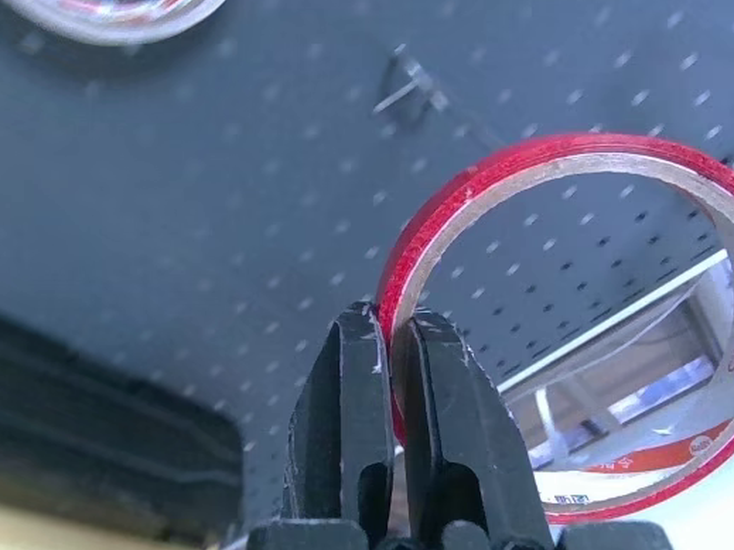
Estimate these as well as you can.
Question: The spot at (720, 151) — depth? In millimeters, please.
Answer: 326 mm

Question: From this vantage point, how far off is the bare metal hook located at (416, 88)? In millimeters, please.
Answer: 258 mm

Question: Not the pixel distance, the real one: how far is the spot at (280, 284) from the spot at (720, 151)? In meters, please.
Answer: 0.26 m

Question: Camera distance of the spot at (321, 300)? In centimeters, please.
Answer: 32 cm

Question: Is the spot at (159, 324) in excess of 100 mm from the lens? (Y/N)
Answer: Y

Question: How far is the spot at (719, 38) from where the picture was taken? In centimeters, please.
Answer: 28 cm

